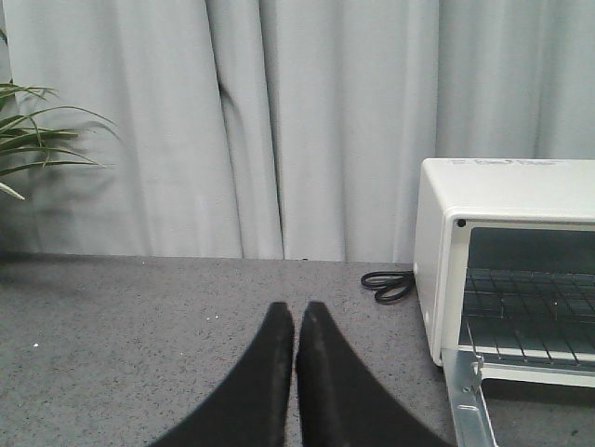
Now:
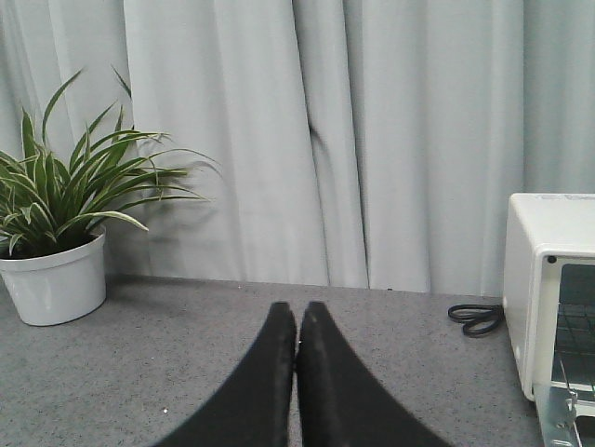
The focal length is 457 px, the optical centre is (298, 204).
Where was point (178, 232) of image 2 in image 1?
[69, 202]
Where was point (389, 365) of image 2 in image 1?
hidden
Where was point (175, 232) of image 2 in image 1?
[66, 202]
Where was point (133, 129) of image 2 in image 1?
[11, 83]
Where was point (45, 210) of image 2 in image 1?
out of view
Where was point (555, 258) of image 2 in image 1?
[464, 221]
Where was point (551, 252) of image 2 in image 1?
[461, 216]
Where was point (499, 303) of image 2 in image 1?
[410, 269]
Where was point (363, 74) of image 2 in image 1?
[276, 29]
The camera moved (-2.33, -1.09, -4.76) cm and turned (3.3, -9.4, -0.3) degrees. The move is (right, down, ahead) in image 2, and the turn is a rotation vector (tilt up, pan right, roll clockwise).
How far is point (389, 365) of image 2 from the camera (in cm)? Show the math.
Same point in image 1: hidden, so can't triangulate
Depth by eye ≈ 62.4 cm
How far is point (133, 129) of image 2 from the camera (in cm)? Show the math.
Same point in image 1: (11, 83)
Lens distortion: small
With the camera's turn undone = (11, 83) rotated by (-3.3, 9.4, 0.3) degrees = (110, 118)
Parallax in x = 110 - 133 = -23 px
Pixels from centre = 110 - 298 = -188 px
Depth = (focal length · move right - pixels from centre · move ahead) / parallax = (457 · (-2.33) - (-188) · (-4.76)) / (-23) = (-1064.81 - 894.88) / (-23) = -1959.69 / (-23) = 85.2 cm
